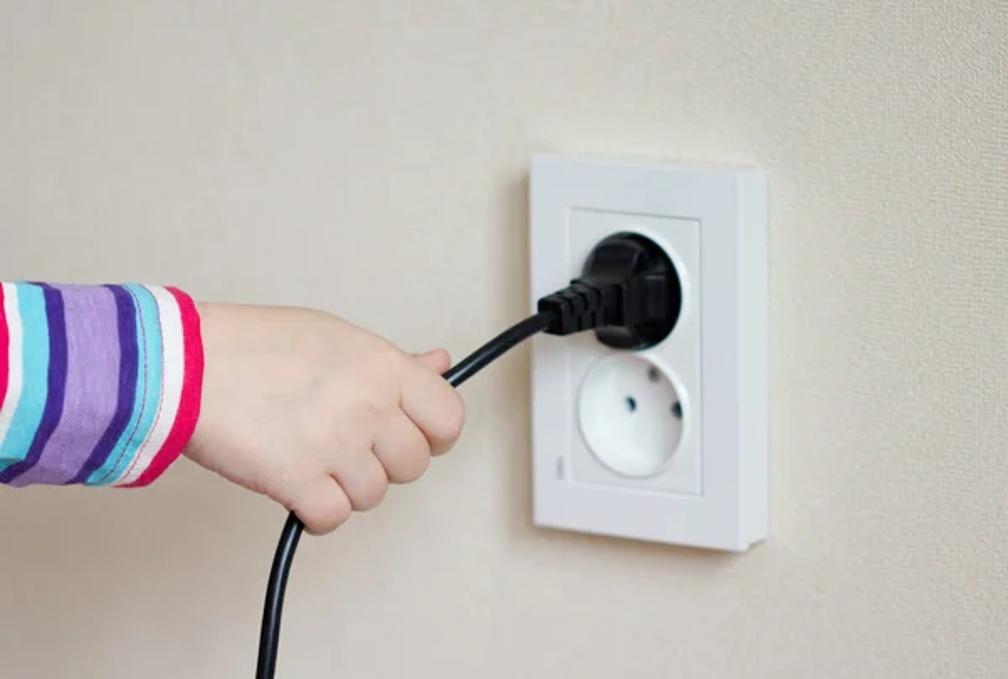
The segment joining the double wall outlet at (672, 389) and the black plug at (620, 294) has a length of 3.7 cm.
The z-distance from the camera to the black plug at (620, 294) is 77.7 cm.
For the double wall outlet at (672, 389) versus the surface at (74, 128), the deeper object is the surface at (74, 128).
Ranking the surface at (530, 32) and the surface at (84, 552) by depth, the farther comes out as the surface at (84, 552).
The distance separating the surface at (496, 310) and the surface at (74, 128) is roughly 20.1 cm.
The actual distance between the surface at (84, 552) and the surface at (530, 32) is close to 29.9 cm.
